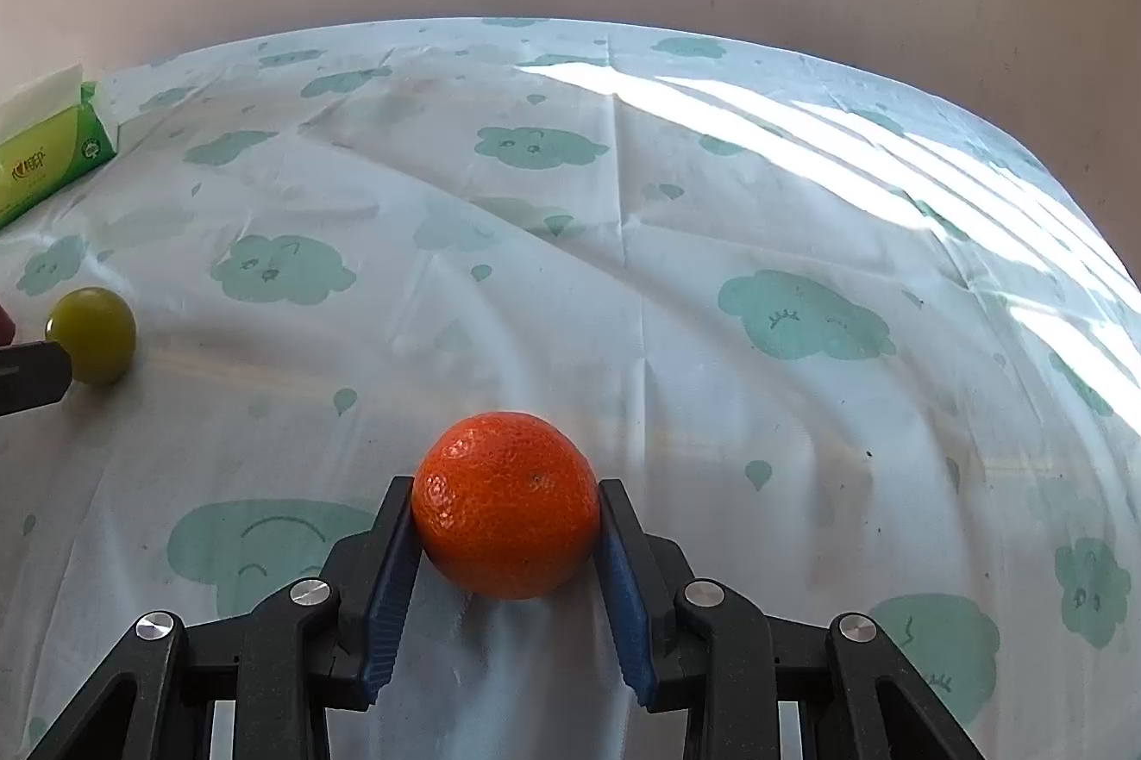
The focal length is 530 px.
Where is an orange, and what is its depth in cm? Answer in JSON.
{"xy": [504, 495], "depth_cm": 9.8}
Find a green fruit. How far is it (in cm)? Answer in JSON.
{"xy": [92, 325], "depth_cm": 14.3}
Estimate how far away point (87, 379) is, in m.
0.15
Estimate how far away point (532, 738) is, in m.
0.09
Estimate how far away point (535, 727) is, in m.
0.09
